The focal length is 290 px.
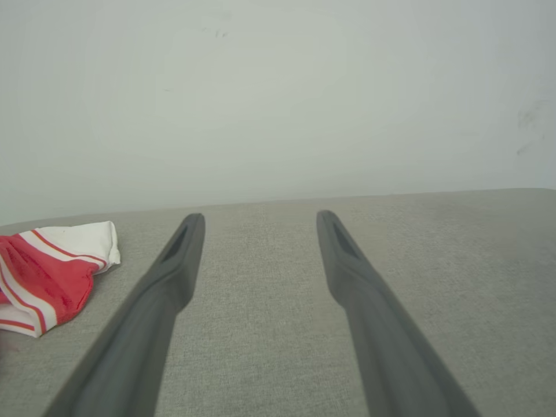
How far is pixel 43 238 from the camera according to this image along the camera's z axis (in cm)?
32.2

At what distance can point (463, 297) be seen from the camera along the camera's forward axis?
279mm

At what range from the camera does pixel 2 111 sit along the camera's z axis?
0.48m

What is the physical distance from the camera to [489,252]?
344 millimetres

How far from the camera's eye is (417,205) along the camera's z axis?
46.1 centimetres

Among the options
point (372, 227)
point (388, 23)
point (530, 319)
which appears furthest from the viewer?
point (388, 23)

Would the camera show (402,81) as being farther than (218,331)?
Yes

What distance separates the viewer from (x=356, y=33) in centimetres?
52.7

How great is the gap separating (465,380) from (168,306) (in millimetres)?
240

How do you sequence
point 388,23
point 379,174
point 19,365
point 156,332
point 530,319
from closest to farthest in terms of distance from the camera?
point 156,332 → point 19,365 → point 530,319 → point 388,23 → point 379,174

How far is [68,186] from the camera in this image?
1.867 ft

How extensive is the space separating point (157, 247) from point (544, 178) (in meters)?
1.00

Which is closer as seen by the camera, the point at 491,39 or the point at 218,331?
the point at 218,331

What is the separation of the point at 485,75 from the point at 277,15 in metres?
0.48

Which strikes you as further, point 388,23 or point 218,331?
point 388,23

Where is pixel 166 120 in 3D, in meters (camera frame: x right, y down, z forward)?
(-0.218, -0.173, 0.542)

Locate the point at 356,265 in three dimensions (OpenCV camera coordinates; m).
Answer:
(0.022, 0.016, 0.080)

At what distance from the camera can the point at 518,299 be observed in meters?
0.28

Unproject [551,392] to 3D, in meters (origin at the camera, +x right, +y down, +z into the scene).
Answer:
(0.202, 0.137, 0.201)

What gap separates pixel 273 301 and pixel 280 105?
0.42 meters

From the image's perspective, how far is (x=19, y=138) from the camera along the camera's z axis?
0.51 meters
